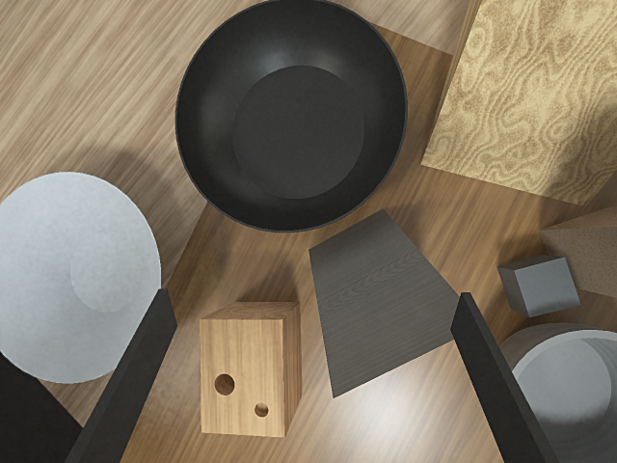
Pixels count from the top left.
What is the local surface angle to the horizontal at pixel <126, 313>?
45°.
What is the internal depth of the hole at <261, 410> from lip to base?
0.006 meters.
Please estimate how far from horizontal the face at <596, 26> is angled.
43°.
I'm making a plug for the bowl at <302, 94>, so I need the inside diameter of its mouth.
0.163 meters.
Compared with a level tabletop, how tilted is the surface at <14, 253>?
47°.
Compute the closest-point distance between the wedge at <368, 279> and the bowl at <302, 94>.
0.021 meters.
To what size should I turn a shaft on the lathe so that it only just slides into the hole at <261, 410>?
0.009 meters.
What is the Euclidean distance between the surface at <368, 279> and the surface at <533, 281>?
0.118 meters.
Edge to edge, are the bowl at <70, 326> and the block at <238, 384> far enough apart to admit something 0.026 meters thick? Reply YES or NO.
YES.
